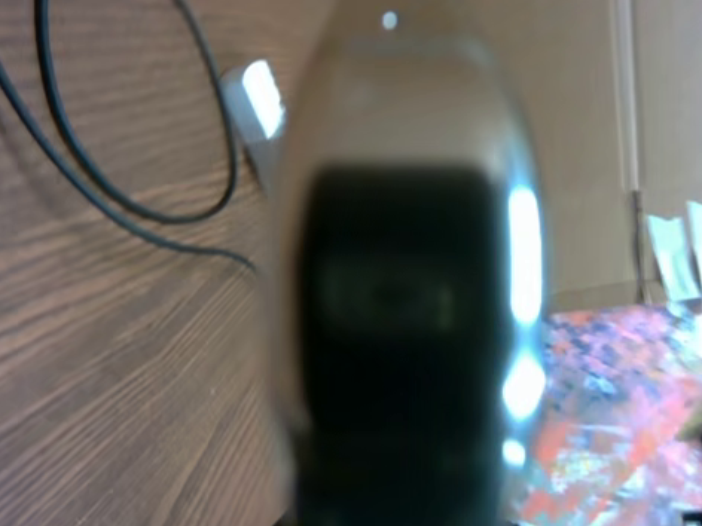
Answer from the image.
Input: So how far away from us is the point at (603, 192) in this picture? Tell me briefly.
Output: Roughly 0.818 m from the viewpoint.
Input: Estimate how far from the lens the point at (200, 204) is. Answer in a sentence.
Output: That's 0.361 m.
Input: How far from the camera would you say the point at (76, 79) is? Tell me briefly.
Output: Estimated at 0.274 m.
